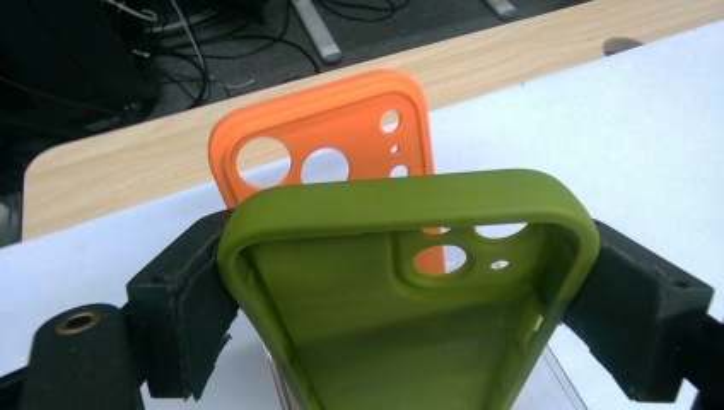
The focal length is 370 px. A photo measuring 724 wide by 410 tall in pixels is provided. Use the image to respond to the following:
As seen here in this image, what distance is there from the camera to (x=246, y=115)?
4.27 inches

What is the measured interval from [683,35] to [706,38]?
0.72 inches

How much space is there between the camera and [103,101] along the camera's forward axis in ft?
3.585

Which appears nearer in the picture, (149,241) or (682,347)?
(682,347)

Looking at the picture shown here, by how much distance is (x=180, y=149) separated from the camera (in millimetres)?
306

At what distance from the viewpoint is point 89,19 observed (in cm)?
92.0

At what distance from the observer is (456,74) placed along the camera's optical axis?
351 mm

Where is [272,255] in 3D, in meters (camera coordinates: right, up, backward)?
(-0.019, -0.011, -0.080)

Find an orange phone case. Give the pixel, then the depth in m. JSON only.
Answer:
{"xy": [330, 142], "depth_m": 0.119}

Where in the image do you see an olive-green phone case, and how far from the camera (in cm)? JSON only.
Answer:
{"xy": [410, 289], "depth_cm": 9.0}

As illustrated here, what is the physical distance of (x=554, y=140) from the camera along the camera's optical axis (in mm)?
284

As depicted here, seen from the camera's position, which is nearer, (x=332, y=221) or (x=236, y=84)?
(x=332, y=221)

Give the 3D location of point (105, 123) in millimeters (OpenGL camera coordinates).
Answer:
(-792, 251, -1133)

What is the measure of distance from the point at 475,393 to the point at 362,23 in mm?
1494

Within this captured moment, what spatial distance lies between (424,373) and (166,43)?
1566 mm

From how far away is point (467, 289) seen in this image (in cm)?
9.1

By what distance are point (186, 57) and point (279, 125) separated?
143.4 centimetres

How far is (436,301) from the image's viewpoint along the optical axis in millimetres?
92

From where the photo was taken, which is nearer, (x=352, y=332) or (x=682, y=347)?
(x=682, y=347)
